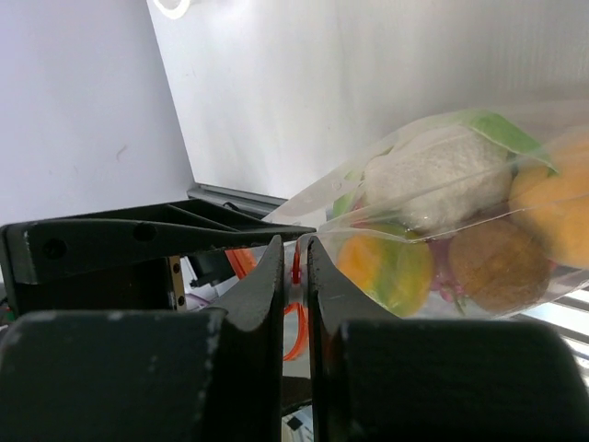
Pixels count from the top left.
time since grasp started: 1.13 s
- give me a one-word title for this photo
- bagged
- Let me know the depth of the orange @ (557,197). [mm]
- Measured from the camera, the orange @ (557,197) is 215 millimetres away.
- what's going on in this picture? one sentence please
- a black gripper is pinching the edge of a clear plastic bag that holds several roundish items looking like fruit or vegetables, over a pale surface.
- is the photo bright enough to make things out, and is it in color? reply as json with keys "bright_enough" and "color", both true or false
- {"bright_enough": true, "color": true}
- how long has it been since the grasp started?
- it's been 1.13 s since the grasp started.
